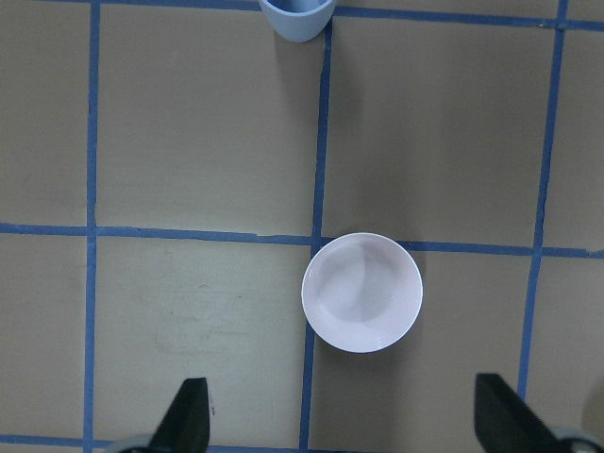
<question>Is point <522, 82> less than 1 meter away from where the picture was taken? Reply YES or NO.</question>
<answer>YES</answer>
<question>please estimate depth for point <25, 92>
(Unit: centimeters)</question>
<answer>It's 44.6 centimeters away.</answer>
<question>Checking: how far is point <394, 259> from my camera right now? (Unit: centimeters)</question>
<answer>45.2 centimeters.</answer>
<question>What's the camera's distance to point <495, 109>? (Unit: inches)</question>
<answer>Close to 18.4 inches.</answer>
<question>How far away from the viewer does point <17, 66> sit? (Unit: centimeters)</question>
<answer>It's 44.4 centimeters away.</answer>
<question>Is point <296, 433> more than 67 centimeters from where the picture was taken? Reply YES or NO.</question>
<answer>NO</answer>
